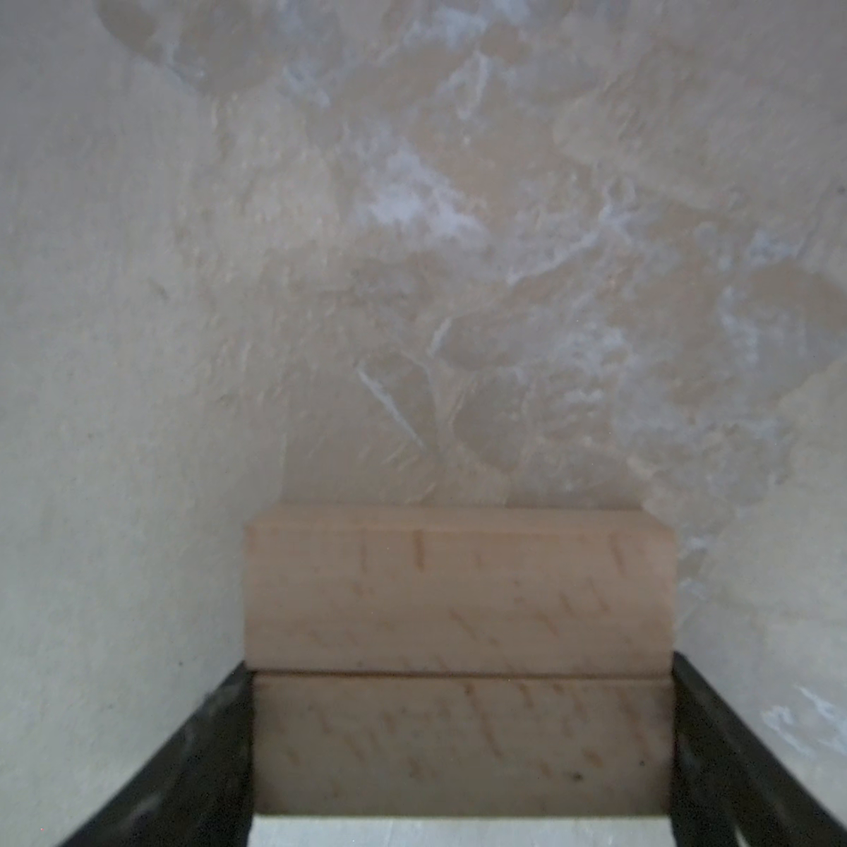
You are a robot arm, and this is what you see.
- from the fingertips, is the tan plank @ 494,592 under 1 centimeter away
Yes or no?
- no
